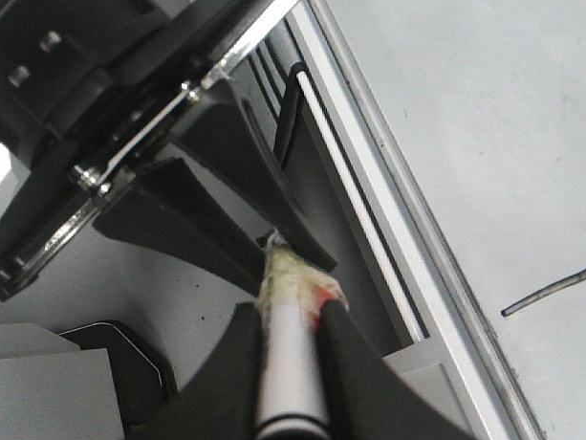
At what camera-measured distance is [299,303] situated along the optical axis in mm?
111

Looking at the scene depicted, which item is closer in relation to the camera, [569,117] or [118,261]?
[569,117]

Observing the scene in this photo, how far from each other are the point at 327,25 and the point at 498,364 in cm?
29.0

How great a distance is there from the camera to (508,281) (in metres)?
0.264

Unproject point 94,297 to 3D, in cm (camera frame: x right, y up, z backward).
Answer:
(-47.0, -18.4, -111.7)

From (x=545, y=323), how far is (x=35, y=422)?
24.45 inches

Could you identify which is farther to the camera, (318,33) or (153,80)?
(318,33)

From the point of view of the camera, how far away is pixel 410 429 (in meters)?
0.065

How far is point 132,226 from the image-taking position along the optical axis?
159mm

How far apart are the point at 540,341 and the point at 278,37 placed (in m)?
0.417

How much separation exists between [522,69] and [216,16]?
150 millimetres

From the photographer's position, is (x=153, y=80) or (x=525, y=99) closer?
(x=153, y=80)

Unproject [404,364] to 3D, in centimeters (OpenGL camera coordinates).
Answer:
(9.9, -12.8, -41.9)

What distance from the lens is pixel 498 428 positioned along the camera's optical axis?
31.6 centimetres

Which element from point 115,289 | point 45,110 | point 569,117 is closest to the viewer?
point 45,110

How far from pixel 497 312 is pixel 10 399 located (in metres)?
0.575

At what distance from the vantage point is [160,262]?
1181mm

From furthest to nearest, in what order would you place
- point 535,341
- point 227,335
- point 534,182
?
point 535,341, point 534,182, point 227,335

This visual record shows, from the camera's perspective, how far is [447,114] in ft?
0.903

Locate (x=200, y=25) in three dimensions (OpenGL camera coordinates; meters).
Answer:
(-0.027, 0.057, -0.137)

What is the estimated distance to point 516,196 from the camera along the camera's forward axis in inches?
9.48

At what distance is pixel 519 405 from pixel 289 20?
0.390m

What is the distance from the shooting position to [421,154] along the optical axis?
1.026 feet
